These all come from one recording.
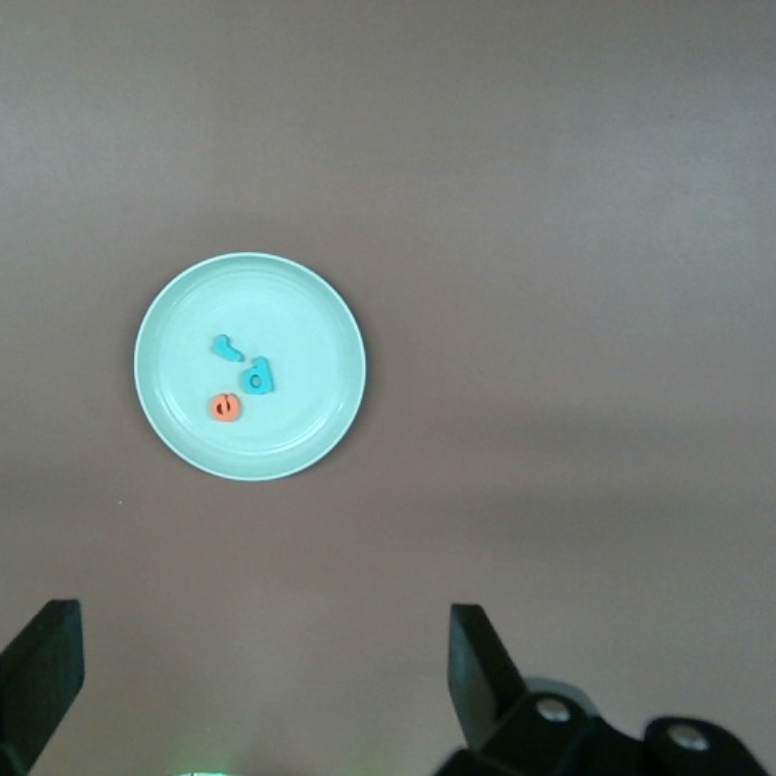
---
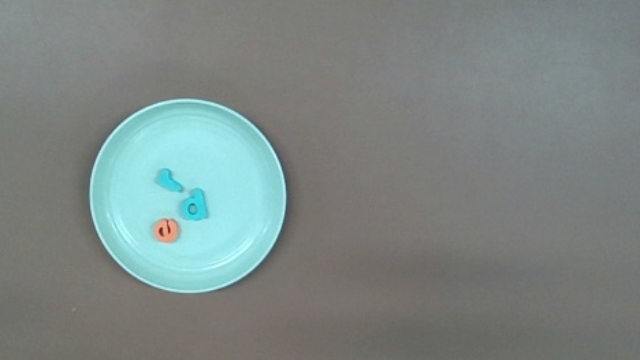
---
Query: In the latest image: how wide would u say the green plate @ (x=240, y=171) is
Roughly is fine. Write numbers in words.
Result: One hundred ninety-nine millimetres
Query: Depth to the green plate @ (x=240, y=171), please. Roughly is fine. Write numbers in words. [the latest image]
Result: Five hundred fifty-two millimetres
